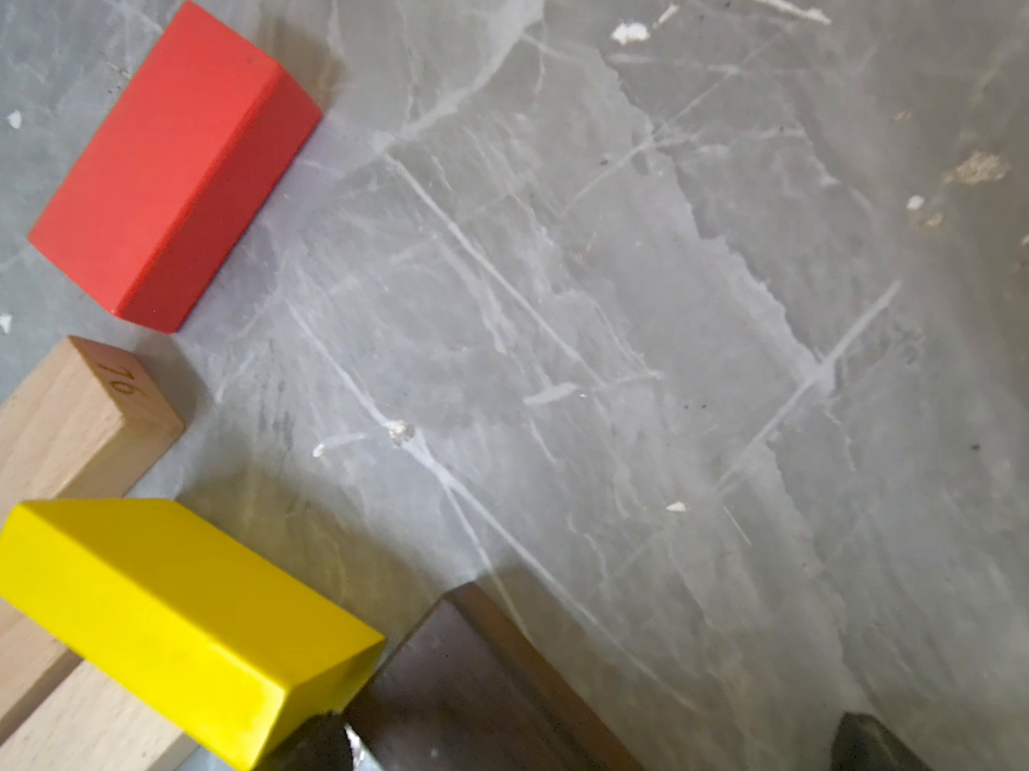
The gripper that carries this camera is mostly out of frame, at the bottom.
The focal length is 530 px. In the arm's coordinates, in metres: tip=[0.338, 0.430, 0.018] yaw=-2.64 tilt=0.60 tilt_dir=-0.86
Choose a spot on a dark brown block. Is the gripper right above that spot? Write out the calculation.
Dark brown block: at (518, 753)
Going straight down, the gripper lands at: (580, 744)
Offset right in the image ≈ -0.009 m
Offset up in the image ≈ 0.002 m
Image right, in the arm's axes = (cos(yaw), sin(yaw)) = (cos(-2.64), sin(-2.64)) = (-0.877, -0.481)
Image up, in the arm's axes = (-sin(yaw), cos(yaw)) = (0.481, -0.877)
Move = offset right × image right + offset up × image up = -0.009 × (-0.877, -0.481) + 0.002 × (0.481, -0.877) = (0.009, 0.003) m
Goal = tip + move = (0.338, 0.430) + (0.009, 0.003) = (0.347, 0.433) m
Distance to move = √(0.009² + 0.003²) = 0.009 m
Lined up (within 0.02 m)? 0.009 < 0.02, so yes
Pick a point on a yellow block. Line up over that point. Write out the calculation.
Yellow block: at (176, 622)
Going straight down, the gripper lands at: (580, 744)
Offset right in the image ≈ -0.063 m
Offset up in the image ≈ 0.022 m
Image right, in the arm's axes = (cos(yaw), sin(yaw)) = (cos(-2.64), sin(-2.64)) = (-0.877, -0.481)
Image up, in the arm's axes = (-sin(yaw), cos(yaw)) = (0.481, -0.877)
Move = offset right × image right + offset up × image up = -0.063 × (-0.877, -0.481) + 0.022 × (0.481, -0.877) = (0.066, 0.011) m
Goal = tip + move = (0.338, 0.430) + (0.066, 0.011) = (0.404, 0.441) m
Distance to move = √(0.066² + 0.011²) = 0.067 m
Lined up already (within 0.02 m)? 0.067 ≥ 0.02, so no
